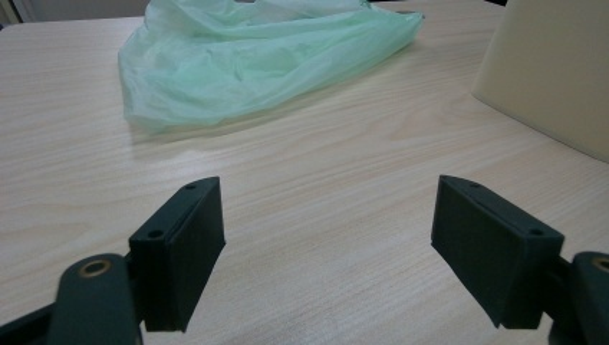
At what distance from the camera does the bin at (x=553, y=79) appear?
approx. 24.4 centimetres
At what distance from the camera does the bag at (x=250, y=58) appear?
approx. 28.8 centimetres
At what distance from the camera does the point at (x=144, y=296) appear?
approx. 6.8 centimetres
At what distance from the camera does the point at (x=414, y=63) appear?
approx. 35.7 centimetres
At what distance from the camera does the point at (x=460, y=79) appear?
approx. 33.5 centimetres
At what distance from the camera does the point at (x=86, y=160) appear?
approx. 19.8 centimetres
